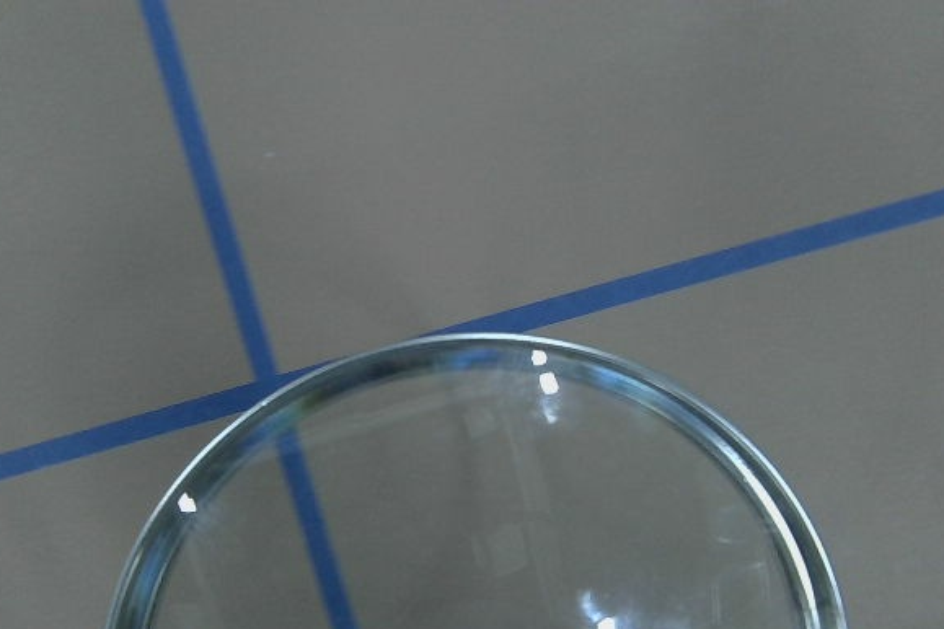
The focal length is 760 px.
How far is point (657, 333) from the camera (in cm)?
30.7
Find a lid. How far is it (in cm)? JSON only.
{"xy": [442, 512], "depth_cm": 27.6}
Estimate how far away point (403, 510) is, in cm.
27.9
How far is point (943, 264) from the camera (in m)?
0.304
